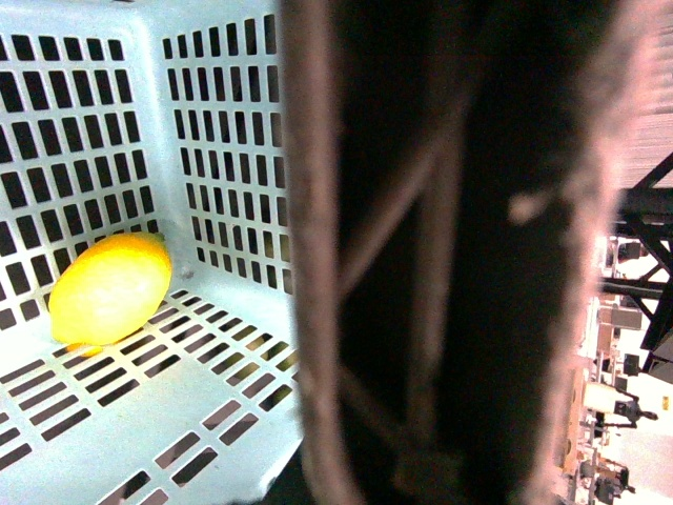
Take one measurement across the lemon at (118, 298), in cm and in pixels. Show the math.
Actual size: about 6.0 cm
Edges: (78, 258), (143, 323)
Size in the image = sqrt((143 - 78)^2 + (323 - 258)^2) = 92 px
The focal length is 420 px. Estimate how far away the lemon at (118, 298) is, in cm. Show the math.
Distance from the camera = focal length * actual size / size in the image = 420 * 6.0 / 92 = 27.4 cm
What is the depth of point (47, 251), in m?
0.27
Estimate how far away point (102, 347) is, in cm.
28.1
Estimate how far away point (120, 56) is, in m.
0.28
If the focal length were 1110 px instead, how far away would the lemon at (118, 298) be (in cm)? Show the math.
Distance from the camera = focal length * actual size / size in the image = 1110 * 6.0 / 92 = 72.4 cm
